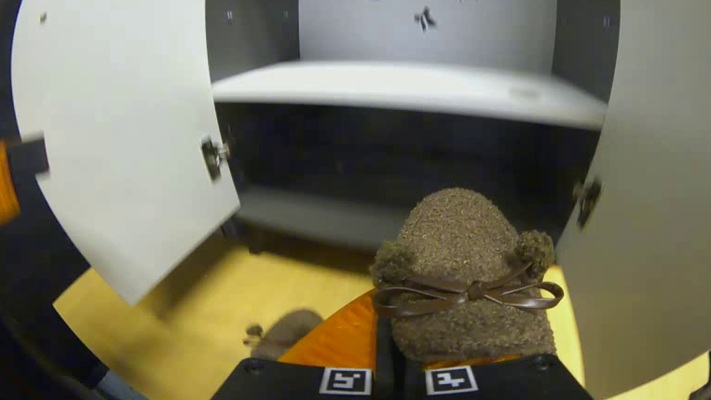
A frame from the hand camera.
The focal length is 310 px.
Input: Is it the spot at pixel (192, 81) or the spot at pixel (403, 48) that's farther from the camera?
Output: spot at pixel (403, 48)
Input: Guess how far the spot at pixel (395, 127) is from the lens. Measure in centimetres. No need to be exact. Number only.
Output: 56
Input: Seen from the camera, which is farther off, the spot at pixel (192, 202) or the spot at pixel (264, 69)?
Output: spot at pixel (264, 69)
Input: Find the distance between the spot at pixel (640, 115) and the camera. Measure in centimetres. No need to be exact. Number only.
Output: 14
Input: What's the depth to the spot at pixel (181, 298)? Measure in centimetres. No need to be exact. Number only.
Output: 42
